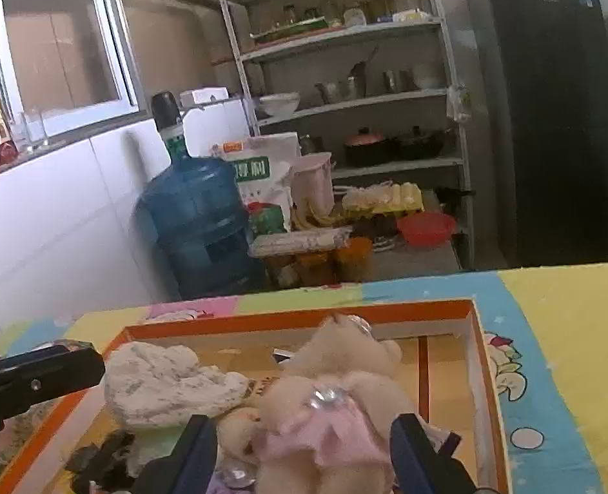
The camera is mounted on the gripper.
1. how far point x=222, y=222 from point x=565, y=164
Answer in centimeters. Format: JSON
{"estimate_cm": 151.9}
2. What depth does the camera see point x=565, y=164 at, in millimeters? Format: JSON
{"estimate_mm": 1505}
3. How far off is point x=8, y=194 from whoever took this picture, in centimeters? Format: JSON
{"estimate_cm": 62.0}
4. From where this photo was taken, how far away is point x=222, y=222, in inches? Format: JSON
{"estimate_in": 41.0}
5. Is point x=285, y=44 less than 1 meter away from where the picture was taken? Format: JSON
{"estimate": false}
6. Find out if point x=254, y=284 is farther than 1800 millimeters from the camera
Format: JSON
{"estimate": false}
